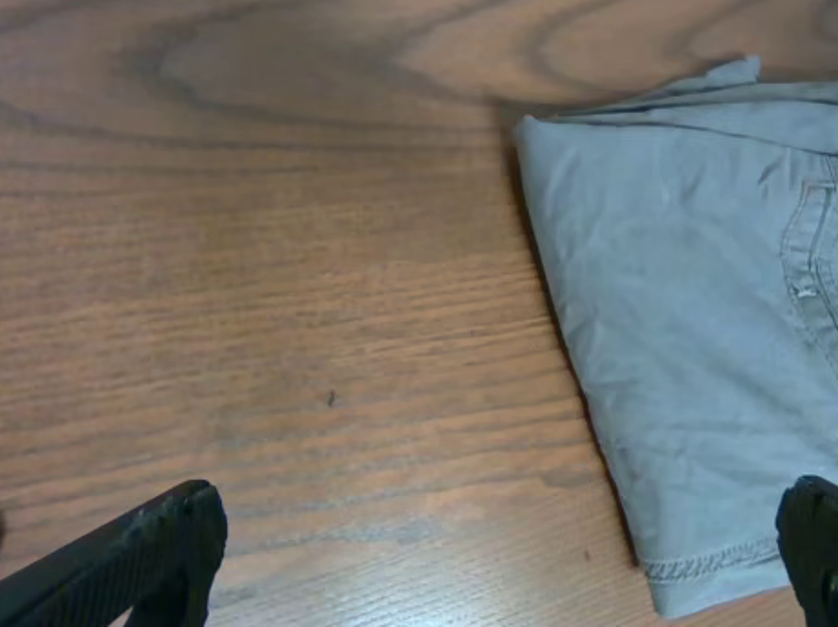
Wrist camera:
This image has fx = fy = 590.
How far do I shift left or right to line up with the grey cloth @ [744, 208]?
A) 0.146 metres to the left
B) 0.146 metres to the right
B
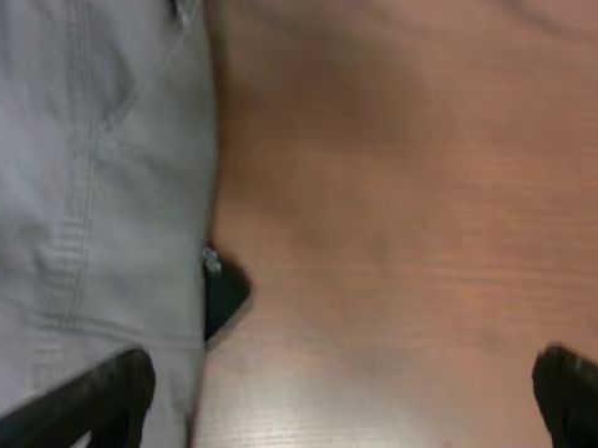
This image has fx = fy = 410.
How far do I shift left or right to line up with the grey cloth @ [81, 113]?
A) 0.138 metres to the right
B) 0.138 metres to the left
B
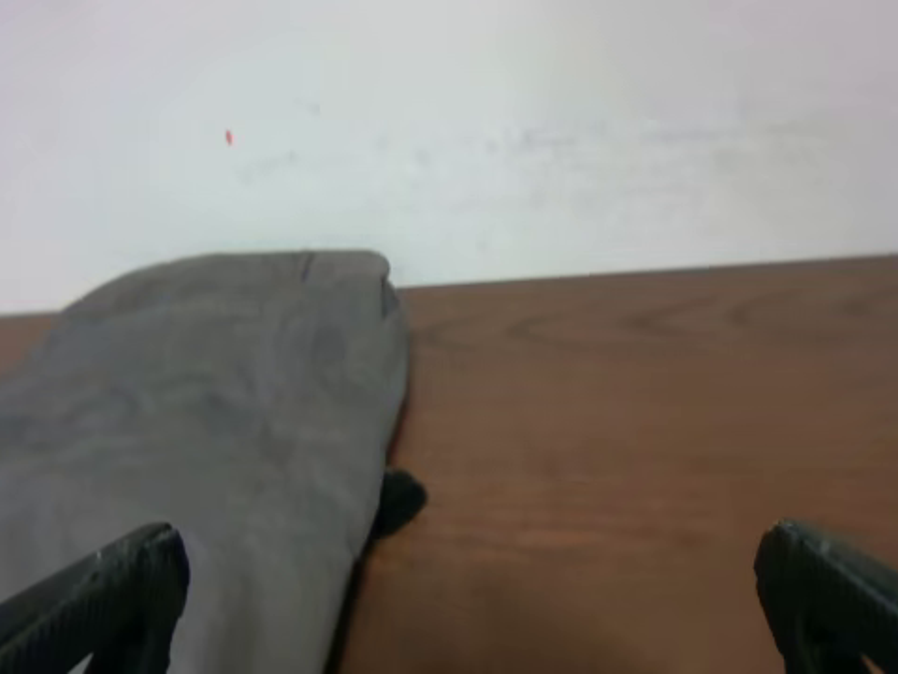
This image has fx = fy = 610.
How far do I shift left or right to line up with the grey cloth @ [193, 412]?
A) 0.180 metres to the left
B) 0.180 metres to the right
A
